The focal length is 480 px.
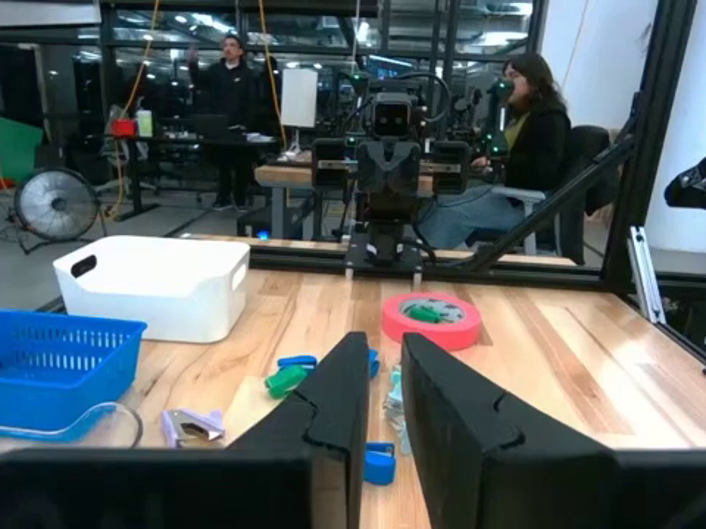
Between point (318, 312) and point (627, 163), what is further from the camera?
point (627, 163)

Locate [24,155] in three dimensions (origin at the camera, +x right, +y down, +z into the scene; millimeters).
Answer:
(-3176, -1059, 4500)

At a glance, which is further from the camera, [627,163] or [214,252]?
[627,163]

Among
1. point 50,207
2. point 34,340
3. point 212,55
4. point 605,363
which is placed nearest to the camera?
point 34,340

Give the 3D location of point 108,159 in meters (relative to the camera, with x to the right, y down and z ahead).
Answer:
(-2.304, -0.989, 4.416)

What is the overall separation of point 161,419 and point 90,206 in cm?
371.1

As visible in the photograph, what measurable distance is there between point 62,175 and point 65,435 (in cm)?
375.3

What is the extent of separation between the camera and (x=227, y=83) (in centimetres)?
381.4

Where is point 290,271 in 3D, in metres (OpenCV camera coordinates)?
(-0.101, 0.011, 0.768)

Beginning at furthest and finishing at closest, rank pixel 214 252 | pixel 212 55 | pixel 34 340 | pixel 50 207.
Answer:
pixel 212 55 > pixel 50 207 > pixel 214 252 > pixel 34 340

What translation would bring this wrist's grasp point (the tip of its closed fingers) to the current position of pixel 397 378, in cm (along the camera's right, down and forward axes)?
(3.6, 9.2, 36.1)

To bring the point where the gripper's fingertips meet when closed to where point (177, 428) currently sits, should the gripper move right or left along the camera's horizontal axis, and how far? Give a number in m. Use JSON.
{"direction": "left", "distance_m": 0.142}

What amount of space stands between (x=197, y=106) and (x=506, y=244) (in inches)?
154.87

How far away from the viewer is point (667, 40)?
641mm

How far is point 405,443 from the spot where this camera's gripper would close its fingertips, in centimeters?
30.0

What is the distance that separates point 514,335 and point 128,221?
13.499 ft

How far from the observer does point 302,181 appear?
1.99 meters

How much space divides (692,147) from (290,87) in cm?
307.6

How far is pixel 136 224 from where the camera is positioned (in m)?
3.97

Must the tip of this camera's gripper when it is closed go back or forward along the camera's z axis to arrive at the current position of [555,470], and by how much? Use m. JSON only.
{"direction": "back", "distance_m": 0.065}

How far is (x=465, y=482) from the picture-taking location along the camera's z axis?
2.62 inches

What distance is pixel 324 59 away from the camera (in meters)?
4.58

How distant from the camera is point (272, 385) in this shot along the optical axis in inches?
16.78

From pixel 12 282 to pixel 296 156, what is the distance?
201.8cm

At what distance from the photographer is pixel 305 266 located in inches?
30.54

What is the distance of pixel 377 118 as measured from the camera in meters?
0.58

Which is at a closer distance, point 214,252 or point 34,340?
point 34,340
